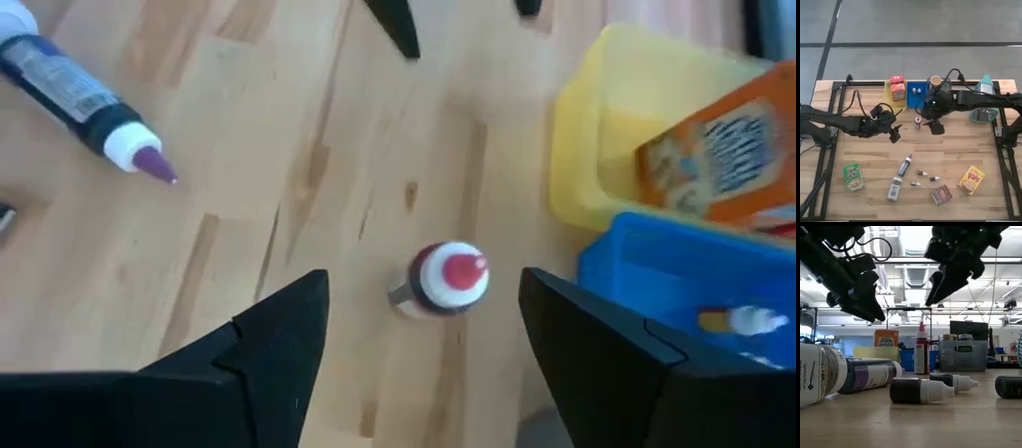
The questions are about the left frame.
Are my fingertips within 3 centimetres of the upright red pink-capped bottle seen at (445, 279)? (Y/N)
N
